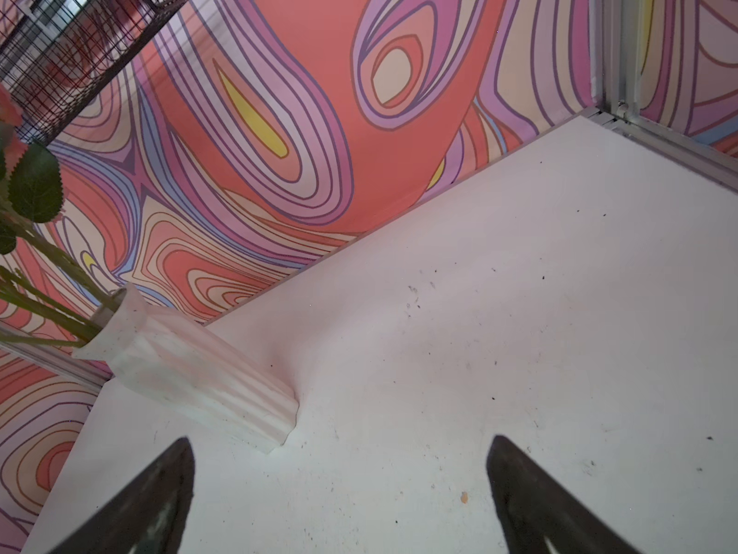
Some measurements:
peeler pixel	not in this picture
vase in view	yes
